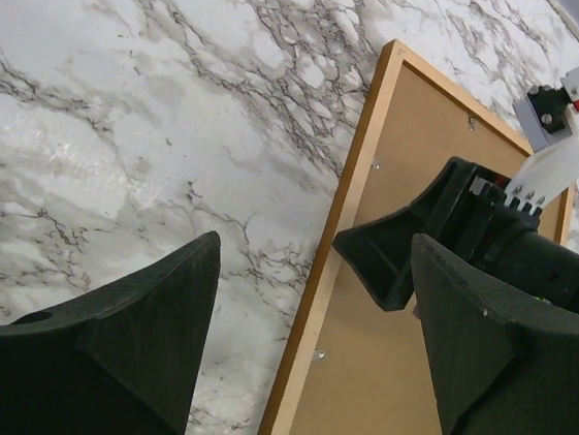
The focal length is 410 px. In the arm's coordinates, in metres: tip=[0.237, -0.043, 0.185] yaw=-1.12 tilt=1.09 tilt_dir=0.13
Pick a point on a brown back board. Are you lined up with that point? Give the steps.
Brown back board: pixel (370, 382)
Spot straight below the gripper: (199, 243)
Error right in the picture ≈ 0.156 m
Error up in the picture ≈ -0.125 m
Picture right, in the arm's axes = (cos(yaw), sin(yaw)) = (cos(-1.12), sin(-1.12)) = (0.436, -0.900)
Picture up, in the arm's axes = (-sin(yaw), cos(yaw)) = (0.900, 0.436)
Move = error right × picture right + error up × picture up = 0.156 × (0.436, -0.900) + (-0.125) × (0.900, 0.436) = (-0.044, -0.195) m
Target = tip + move = (0.237, -0.043) + (-0.044, -0.195) = (0.193, -0.238) m
Distance to move = √((-0.044)² + (-0.195)²) = 0.200 m
Lined up (within 0.02 m)? 0.200 ≥ 0.02, so no
